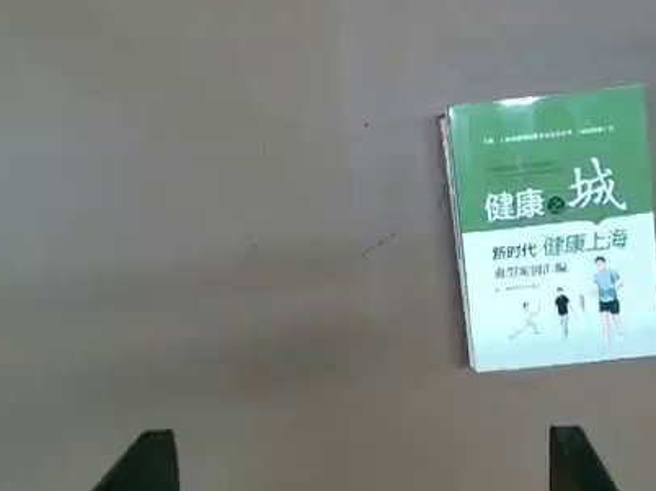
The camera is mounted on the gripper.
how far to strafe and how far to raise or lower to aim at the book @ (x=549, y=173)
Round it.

right 13 cm, up 4 cm

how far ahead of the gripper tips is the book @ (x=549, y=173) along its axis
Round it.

41 cm

